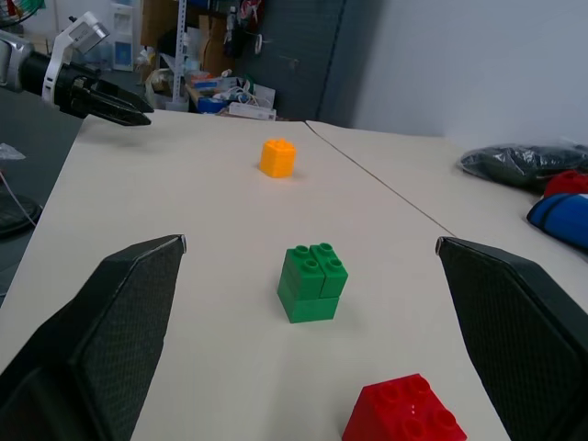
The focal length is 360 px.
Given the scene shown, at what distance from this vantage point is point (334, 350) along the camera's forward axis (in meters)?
0.219

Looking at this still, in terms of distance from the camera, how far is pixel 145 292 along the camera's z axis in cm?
7.5

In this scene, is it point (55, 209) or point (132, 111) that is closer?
point (55, 209)

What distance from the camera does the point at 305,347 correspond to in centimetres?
21.7

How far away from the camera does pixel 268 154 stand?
1.460ft

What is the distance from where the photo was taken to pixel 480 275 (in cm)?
8.1

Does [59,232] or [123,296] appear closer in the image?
[123,296]

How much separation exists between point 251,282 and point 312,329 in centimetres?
5.8

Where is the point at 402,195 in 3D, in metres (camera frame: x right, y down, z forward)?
(0.150, -0.033, 0.486)

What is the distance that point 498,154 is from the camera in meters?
0.636

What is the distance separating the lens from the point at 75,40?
41.5 centimetres

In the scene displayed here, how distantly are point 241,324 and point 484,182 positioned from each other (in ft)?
1.806

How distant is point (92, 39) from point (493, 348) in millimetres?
500

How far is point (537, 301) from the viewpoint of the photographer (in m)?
0.065

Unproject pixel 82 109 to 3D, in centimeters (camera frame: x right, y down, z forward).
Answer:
(-24.8, -13.1, 42.9)

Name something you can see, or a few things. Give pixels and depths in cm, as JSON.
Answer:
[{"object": "green cube", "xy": [312, 281], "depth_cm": 21.8}, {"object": "red cube", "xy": [404, 413], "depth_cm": 14.3}]

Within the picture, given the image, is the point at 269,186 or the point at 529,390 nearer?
the point at 529,390

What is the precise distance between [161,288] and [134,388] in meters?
0.022
